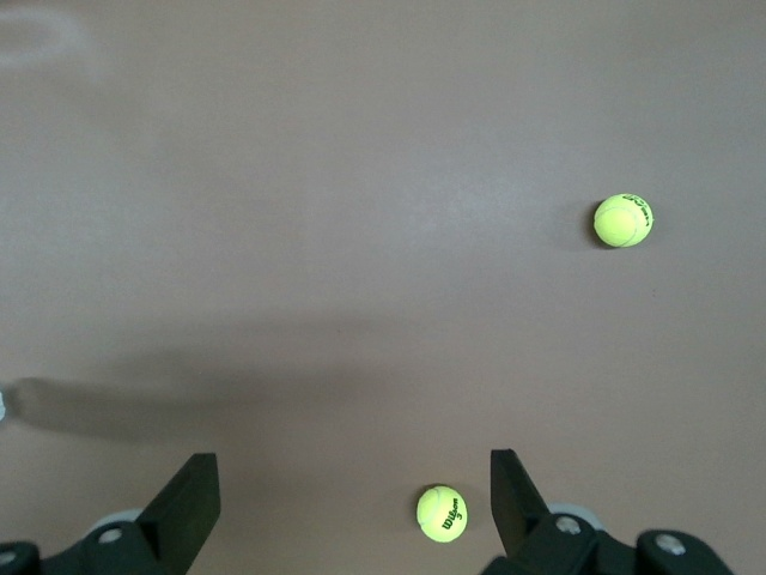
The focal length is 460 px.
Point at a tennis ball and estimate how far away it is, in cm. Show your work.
Position in the image: (441, 513)
Opposite edges: (415, 514), (467, 514)
Apparent size = 467 - 415 = 52 px
Real size: about 6.8 cm
Depth = focal length * real size / apparent size = 460 * 6.8 / 52 = 60.2 cm
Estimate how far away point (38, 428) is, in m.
0.668
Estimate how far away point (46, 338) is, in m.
0.655
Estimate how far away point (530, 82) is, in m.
0.602
